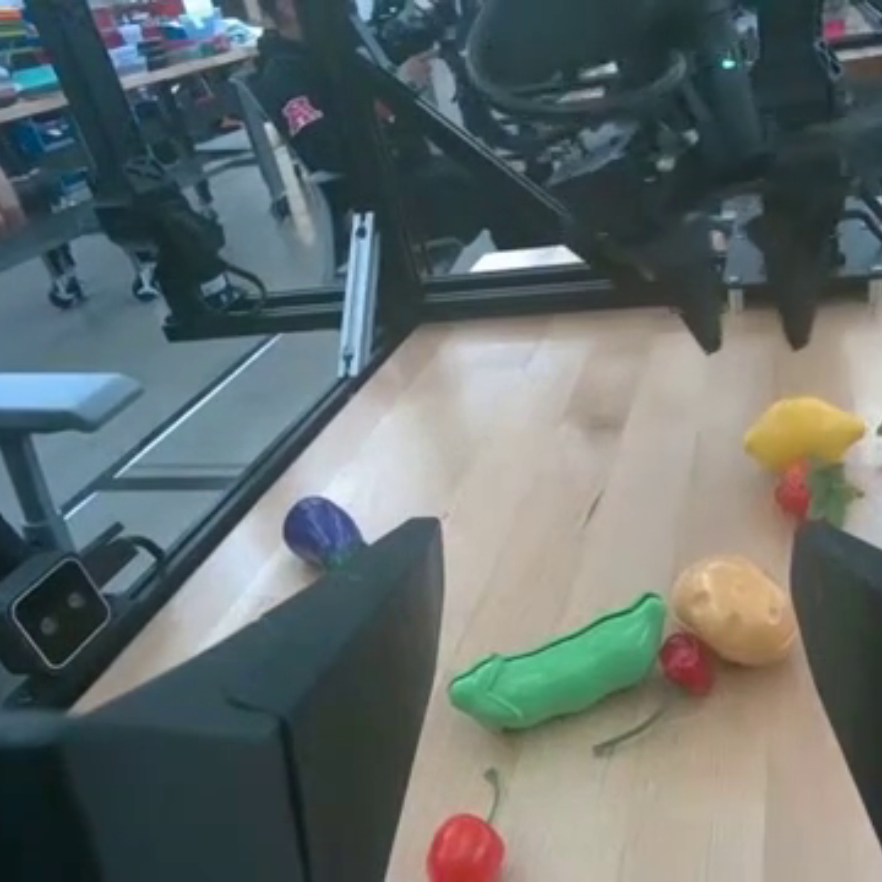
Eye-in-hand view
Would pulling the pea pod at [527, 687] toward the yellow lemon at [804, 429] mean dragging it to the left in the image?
No
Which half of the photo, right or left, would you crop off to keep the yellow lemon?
Left
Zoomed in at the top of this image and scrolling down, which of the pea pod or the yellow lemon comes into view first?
The yellow lemon
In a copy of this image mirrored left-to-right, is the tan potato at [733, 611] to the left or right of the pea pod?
Left
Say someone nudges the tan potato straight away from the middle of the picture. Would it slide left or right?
Right
